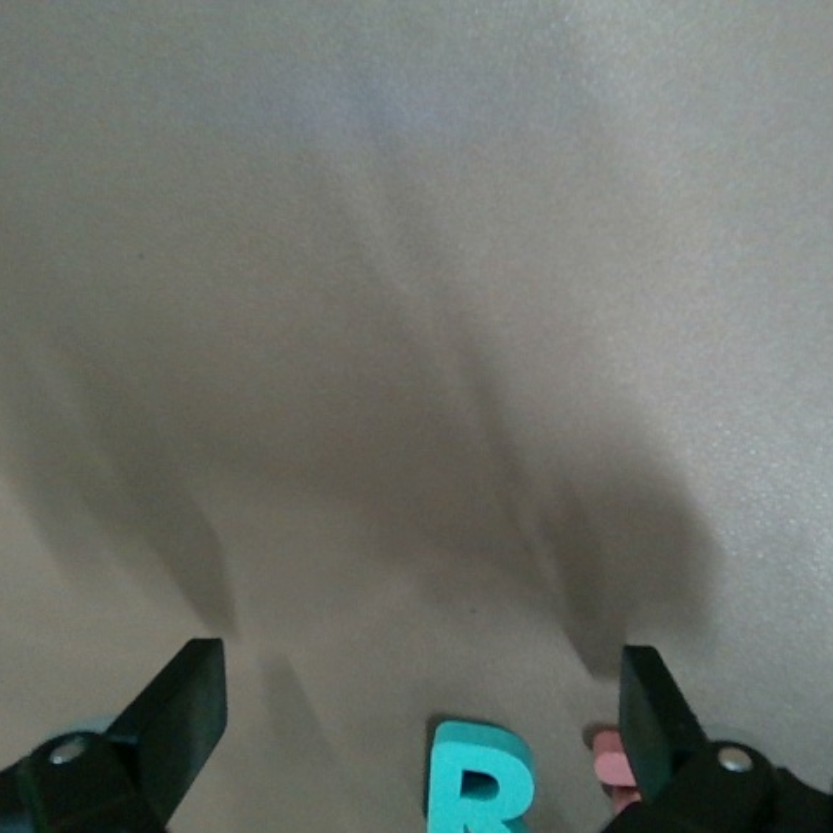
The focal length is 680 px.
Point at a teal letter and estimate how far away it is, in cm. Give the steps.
Position in the image: (483, 773)
Endpoints: (429, 777), (533, 777)
Apparent size = 533 − 429 = 104 px
True size ≈ 2.5 cm
Distance from the camera = focal length × true size / apparent size = 680 × 2.5 / 104 = 16.3 cm
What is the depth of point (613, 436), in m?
0.145
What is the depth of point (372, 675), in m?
0.166
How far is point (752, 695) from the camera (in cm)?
15.3
